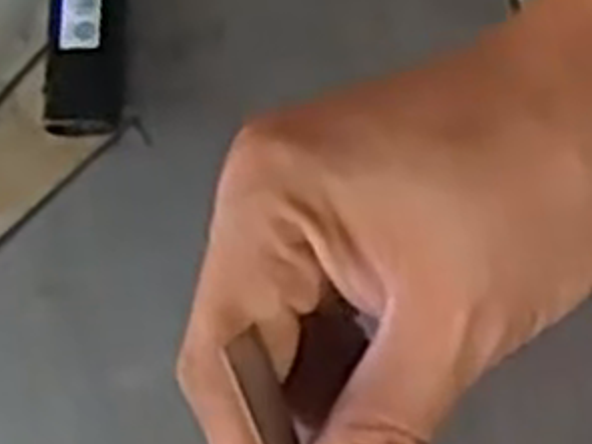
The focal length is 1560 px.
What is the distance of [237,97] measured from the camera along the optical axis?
50.7 centimetres

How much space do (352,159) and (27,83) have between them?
0.687 feet

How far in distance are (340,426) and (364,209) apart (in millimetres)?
49

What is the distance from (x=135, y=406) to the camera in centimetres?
46.7

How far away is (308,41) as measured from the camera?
51.8 centimetres

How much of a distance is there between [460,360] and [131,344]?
16.2cm

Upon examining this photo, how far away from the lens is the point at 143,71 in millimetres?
509

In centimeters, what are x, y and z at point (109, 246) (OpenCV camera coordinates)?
(-5.7, 0.7, 48.2)

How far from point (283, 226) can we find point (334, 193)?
13 millimetres

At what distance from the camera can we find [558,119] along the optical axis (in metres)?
0.327

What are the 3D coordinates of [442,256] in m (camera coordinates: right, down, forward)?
(0.031, 0.007, 0.328)

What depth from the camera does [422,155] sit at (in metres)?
0.324

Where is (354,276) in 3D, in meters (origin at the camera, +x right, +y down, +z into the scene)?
(0.013, 0.012, 0.337)

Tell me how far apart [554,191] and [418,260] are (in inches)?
1.27

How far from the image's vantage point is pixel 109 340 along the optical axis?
0.474 metres

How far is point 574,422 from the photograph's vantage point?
0.458 meters

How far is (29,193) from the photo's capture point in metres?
0.493
